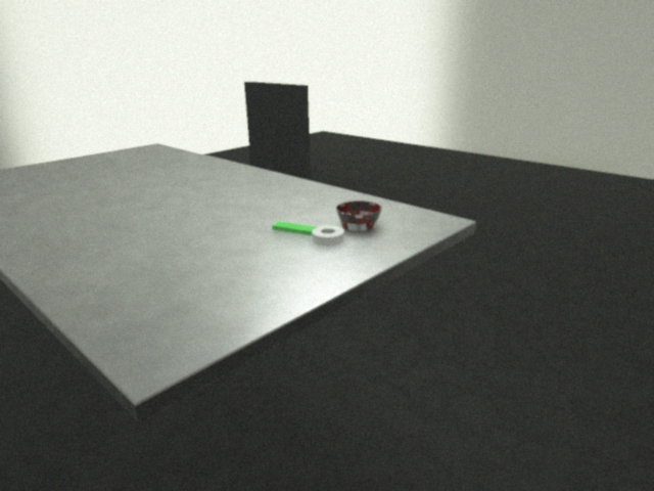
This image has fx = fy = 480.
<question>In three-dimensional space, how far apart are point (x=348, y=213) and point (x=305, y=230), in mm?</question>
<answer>135mm</answer>
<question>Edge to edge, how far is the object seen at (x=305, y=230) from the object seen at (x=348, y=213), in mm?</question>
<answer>55mm</answer>
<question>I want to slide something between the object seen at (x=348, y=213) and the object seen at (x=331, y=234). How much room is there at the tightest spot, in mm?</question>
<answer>29mm</answer>
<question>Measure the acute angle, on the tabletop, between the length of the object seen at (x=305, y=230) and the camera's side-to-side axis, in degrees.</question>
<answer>25 degrees</answer>
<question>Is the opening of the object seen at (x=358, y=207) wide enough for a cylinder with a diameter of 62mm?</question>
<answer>yes</answer>
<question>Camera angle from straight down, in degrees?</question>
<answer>67 degrees</answer>
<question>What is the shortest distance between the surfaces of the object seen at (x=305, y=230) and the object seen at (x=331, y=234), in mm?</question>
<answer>11mm</answer>
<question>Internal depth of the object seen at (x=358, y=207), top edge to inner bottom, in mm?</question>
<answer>39mm</answer>
